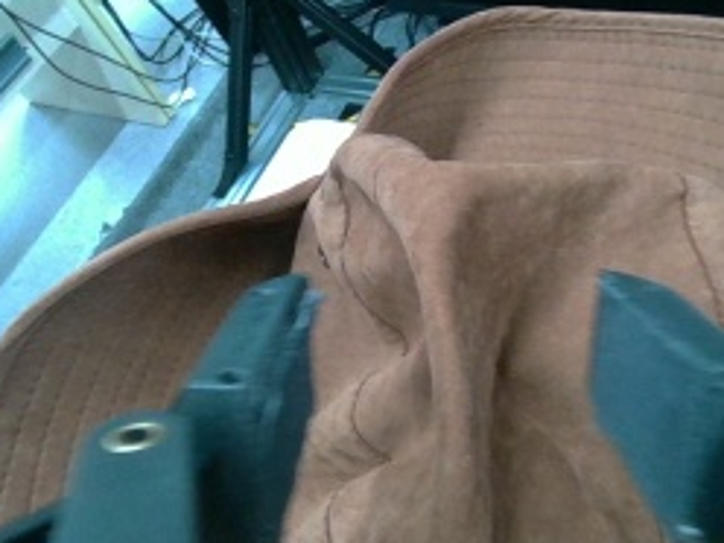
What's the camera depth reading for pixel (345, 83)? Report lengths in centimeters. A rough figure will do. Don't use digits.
One hundred forty centimetres

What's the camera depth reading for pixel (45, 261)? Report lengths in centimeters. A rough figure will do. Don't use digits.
One hundred fifty-four centimetres

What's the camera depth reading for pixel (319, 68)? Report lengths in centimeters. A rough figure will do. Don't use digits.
One hundred forty-three centimetres

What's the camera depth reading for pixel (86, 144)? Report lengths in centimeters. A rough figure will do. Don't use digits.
One hundred seventy-three centimetres

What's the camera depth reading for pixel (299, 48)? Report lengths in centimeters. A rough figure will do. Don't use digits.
One hundred thirty-six centimetres

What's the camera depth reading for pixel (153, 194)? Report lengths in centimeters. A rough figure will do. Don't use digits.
One hundred fifty-six centimetres

